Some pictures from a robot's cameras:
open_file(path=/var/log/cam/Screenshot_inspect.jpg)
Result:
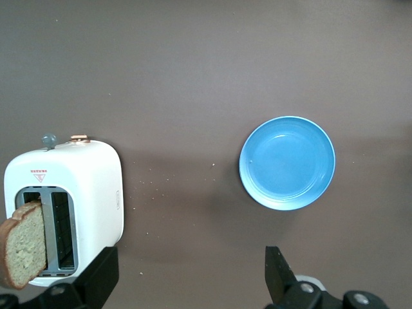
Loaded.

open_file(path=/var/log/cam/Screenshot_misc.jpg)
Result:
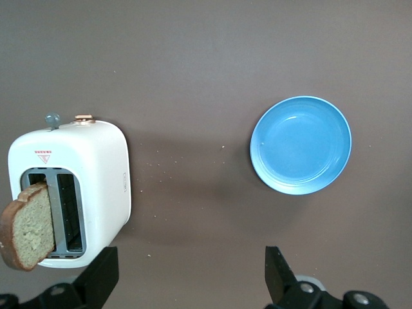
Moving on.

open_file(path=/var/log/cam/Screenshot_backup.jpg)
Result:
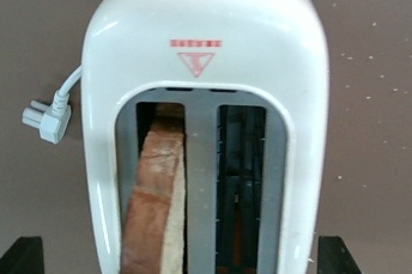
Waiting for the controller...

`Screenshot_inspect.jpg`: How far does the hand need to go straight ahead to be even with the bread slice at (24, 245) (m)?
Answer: Roughly 0.177 meters.
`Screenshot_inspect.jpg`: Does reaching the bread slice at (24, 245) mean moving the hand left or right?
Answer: left
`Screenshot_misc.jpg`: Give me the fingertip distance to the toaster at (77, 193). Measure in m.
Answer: It's 0.278 meters.
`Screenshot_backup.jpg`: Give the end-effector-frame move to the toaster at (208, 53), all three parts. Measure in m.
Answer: Move the gripper 0.009 meters right, 0.065 meters up and 0.061 meters forward.
